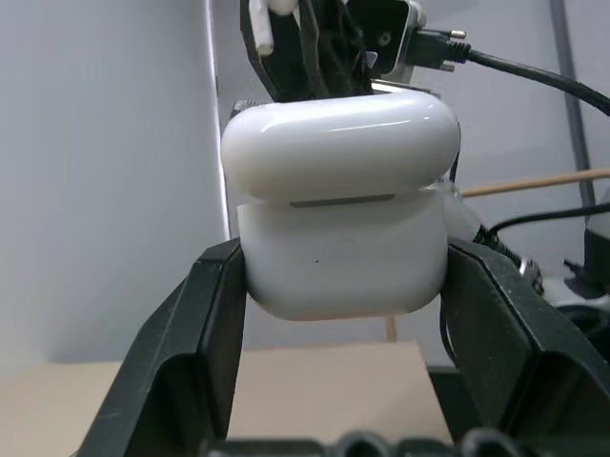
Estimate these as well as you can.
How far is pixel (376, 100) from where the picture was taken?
0.075 metres
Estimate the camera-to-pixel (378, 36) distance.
0.196 metres
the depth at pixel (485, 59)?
0.215 metres
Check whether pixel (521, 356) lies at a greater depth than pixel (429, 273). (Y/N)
N
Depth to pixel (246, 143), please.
0.075 metres
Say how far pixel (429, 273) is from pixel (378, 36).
0.158 metres
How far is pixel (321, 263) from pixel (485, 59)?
0.195 metres
